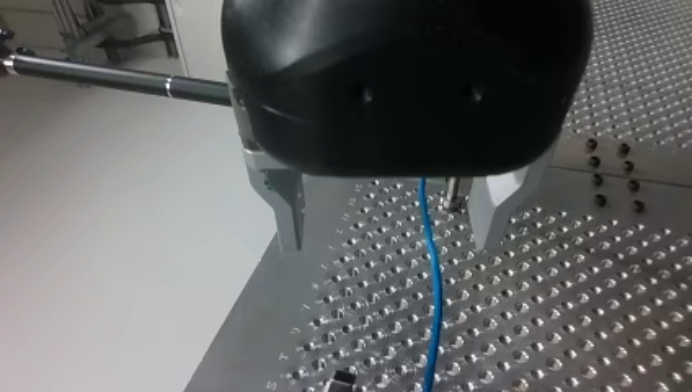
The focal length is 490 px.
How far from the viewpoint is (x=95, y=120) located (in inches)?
74.12

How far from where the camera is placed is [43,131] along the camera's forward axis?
1835mm

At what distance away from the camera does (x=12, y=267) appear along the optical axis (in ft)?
4.466

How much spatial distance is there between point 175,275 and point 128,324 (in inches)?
6.73

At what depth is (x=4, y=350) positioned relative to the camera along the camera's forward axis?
3.833 ft

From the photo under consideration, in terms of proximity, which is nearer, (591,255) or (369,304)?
(369,304)

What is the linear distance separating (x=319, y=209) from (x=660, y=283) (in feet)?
0.866

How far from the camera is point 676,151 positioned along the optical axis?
1.601 feet

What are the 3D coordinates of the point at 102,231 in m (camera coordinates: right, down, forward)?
(-0.730, 0.058, 1.457)

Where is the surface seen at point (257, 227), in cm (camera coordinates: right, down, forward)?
(-27.9, 4.9, 146.0)

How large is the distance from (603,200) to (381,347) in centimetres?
24.2

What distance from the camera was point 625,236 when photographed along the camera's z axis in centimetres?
39.8

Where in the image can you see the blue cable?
[433,276]

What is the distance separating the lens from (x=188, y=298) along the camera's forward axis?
1294mm

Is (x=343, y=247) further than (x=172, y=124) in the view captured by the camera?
No

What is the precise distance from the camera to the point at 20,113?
1.926 metres

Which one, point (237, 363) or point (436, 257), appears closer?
point (237, 363)

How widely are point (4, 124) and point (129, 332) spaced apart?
1.188 metres
